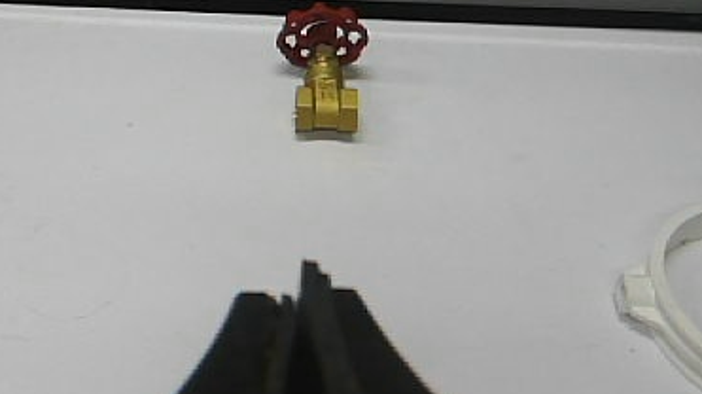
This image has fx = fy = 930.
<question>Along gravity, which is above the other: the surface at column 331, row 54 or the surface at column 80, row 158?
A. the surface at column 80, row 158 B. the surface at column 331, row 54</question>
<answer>B</answer>
